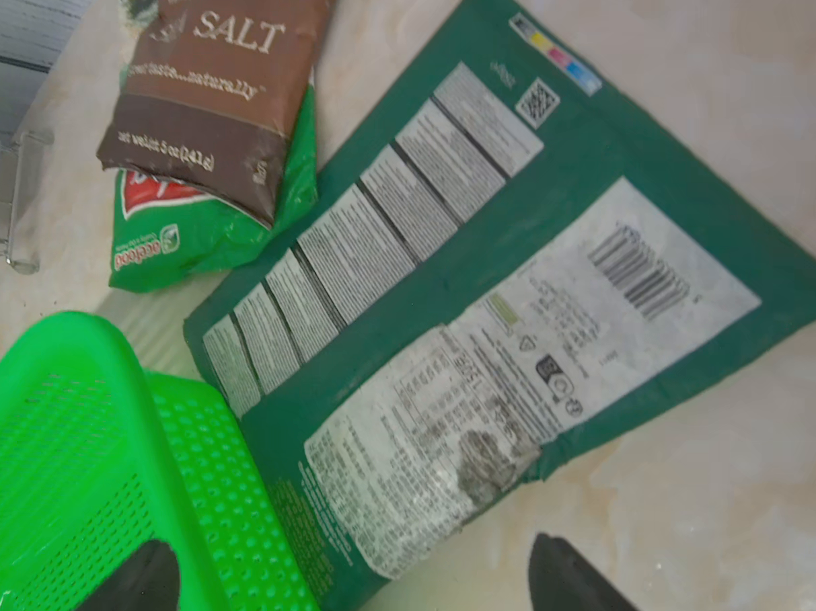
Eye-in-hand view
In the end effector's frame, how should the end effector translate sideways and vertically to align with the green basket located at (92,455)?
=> left by 6.6 inches / down by 5.1 inches
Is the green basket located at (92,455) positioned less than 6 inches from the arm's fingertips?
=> no
